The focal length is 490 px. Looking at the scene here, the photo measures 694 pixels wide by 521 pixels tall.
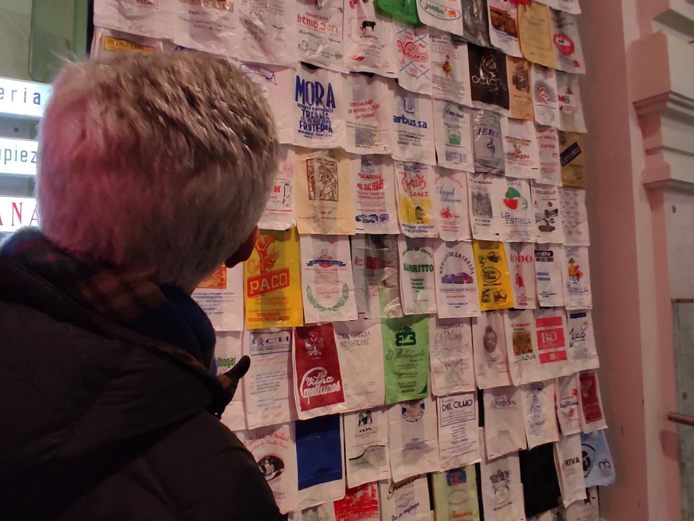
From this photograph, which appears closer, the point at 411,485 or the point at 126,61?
the point at 126,61

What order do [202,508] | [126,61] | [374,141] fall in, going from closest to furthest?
[202,508] → [126,61] → [374,141]

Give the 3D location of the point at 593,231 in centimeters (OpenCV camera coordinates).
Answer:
(112, -13, 223)

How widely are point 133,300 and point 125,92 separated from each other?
225 mm

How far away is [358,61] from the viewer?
1.53 meters

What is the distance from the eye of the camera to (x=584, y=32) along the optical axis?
7.42ft

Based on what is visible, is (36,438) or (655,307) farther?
(655,307)

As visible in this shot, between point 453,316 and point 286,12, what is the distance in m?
1.07

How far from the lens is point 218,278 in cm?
127

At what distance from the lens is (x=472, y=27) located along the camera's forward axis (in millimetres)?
1798

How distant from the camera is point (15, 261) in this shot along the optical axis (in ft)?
1.57

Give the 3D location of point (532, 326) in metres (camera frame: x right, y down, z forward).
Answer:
(0.71, 0.25, 1.89)

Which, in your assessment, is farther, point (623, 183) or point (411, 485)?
point (623, 183)

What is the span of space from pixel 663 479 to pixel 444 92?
1795 mm

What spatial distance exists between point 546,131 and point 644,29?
67cm

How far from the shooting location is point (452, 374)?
167cm

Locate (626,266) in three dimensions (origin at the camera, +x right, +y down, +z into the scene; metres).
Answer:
(1.18, 0.02, 2.07)

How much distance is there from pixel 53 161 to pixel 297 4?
3.63ft

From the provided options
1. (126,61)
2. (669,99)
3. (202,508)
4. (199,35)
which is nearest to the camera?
(202,508)

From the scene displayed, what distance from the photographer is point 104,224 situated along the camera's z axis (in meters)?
0.52

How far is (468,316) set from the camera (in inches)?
67.3

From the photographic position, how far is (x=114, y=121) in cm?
52

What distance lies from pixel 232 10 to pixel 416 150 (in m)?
0.69
